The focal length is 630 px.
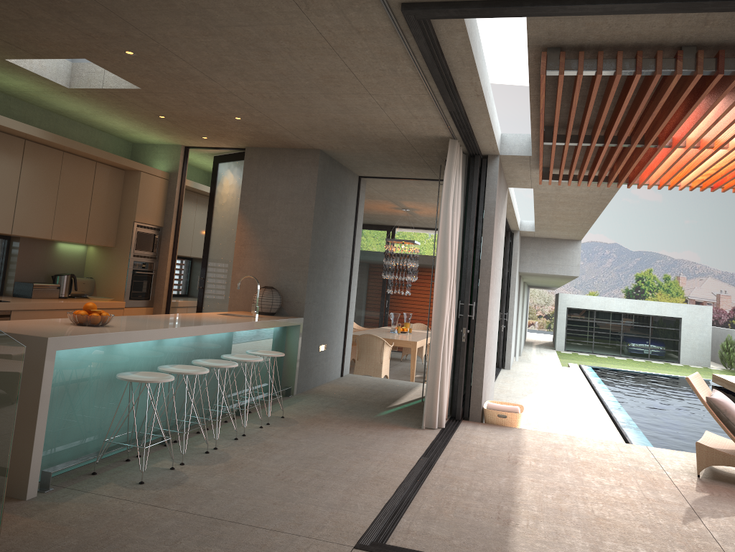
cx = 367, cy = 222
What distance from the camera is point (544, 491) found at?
4.64 meters

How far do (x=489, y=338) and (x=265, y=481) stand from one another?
384 centimetres

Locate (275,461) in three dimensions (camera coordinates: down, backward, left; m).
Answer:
(1.77, -4.72, 0.68)

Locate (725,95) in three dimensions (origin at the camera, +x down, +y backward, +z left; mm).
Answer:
(-808, -4049, -2284)

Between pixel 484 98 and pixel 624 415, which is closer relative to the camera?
pixel 484 98

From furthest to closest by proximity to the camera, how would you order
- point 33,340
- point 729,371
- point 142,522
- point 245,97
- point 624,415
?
point 729,371 → point 624,415 → point 245,97 → point 33,340 → point 142,522

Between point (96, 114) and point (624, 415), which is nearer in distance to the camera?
point (96, 114)

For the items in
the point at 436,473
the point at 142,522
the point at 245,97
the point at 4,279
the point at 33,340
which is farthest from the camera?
the point at 4,279

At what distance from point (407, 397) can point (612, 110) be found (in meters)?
4.45

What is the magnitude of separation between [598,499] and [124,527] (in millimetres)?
3217

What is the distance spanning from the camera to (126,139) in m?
8.27

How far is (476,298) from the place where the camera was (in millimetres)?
7111

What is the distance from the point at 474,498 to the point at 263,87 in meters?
3.61

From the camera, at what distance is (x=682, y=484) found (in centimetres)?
517

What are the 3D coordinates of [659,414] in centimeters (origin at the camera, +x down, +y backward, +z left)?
(315, -1044, -480)

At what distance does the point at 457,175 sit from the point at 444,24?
10.1 ft

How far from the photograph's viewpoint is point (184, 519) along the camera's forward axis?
347cm

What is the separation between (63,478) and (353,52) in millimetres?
3332

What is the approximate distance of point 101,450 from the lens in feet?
13.9

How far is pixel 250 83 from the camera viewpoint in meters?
5.35

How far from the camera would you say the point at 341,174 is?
8632mm

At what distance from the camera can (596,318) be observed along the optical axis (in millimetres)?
30648
